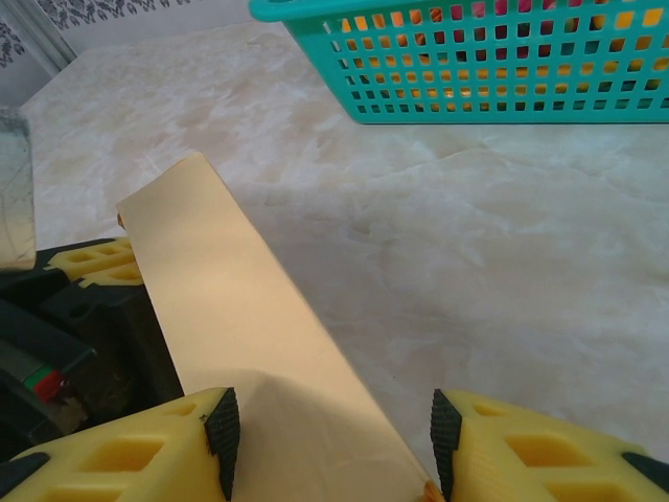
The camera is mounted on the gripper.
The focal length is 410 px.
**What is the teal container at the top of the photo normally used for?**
Holding or storing things

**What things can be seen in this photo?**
A teal basket with colorful items inside, a long tan panel, yellow and black gripper fingers, and some dark equipment on a pale marbled surface.

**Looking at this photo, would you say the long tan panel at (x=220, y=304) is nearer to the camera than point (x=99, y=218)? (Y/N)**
Y

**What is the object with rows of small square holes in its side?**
A plastic basket

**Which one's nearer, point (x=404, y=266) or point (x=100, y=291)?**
point (x=100, y=291)

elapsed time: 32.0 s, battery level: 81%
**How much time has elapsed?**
The elapsed time is 32.0 s.

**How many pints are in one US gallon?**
8 pints

